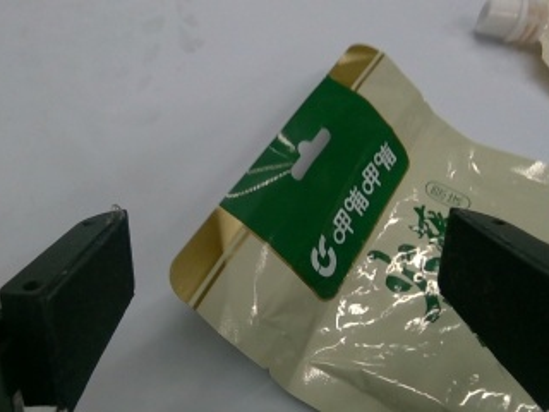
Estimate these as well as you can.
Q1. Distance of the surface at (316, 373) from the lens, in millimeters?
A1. Roughly 116 mm

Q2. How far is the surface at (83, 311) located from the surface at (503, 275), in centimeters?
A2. Roughly 8.4 cm

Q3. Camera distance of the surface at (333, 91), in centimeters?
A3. Roughly 14.1 cm

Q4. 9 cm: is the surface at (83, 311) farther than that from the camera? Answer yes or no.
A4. No

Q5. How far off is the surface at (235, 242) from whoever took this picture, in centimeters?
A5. Roughly 11.0 cm

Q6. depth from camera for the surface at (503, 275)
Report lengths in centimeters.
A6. Roughly 7.9 cm

